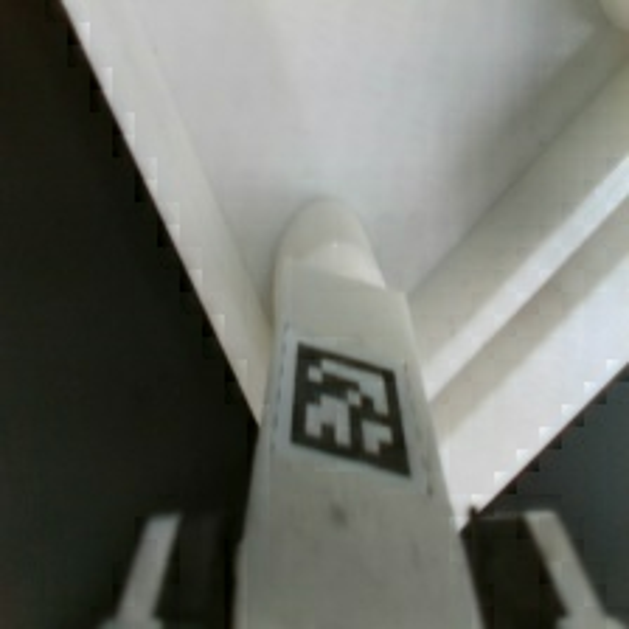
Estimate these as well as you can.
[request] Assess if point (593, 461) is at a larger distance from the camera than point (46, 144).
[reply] yes
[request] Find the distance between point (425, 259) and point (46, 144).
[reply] 119 millimeters
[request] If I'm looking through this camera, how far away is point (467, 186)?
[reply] 149 millimeters
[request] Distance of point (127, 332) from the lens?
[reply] 144 millimeters
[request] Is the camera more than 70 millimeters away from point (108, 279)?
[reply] yes
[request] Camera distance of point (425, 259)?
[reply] 152 millimeters
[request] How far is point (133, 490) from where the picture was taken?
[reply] 157 millimeters
